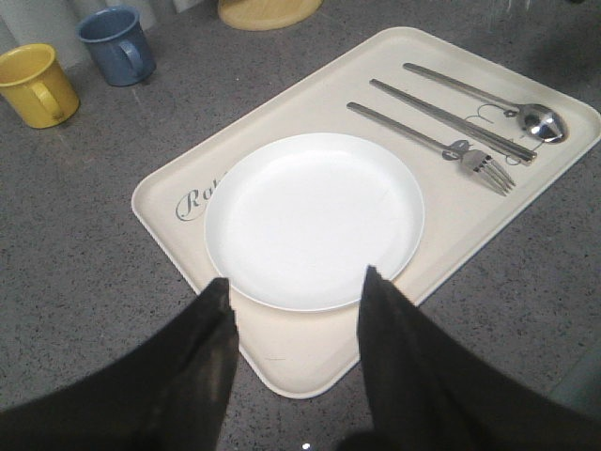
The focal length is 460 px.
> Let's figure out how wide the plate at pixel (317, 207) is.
around 7.1 in
